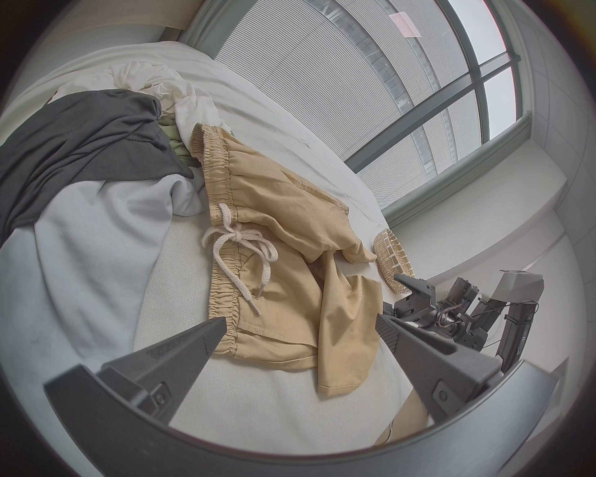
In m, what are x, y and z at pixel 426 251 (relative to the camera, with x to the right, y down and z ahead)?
(1.528, 0.138, 1.589)

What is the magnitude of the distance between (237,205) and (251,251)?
0.179 ft

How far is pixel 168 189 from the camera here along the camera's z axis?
5.08 inches

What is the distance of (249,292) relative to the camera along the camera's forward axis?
0.523ft

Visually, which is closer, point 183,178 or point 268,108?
point 183,178

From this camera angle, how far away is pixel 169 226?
14.5 cm

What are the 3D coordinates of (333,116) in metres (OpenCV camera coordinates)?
(0.271, -0.941, 1.035)

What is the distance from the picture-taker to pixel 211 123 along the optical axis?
0.693 feet

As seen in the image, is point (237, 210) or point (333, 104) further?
point (333, 104)

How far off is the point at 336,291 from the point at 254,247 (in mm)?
127

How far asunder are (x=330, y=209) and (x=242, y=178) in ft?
1.076

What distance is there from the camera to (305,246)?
0.630ft

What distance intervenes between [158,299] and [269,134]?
487mm

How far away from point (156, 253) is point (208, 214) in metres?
0.084

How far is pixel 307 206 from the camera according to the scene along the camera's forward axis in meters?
0.186

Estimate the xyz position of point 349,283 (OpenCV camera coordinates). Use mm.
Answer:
(95, 81, 282)

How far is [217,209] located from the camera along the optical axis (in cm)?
15.7

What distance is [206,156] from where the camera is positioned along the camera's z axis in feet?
0.499

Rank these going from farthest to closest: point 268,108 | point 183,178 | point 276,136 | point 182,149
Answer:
point 268,108 > point 276,136 > point 182,149 > point 183,178

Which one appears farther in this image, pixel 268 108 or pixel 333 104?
pixel 333 104

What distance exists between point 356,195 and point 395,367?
2.529ft

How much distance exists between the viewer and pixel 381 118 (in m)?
1.053

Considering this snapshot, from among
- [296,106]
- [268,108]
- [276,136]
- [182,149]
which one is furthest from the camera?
[296,106]
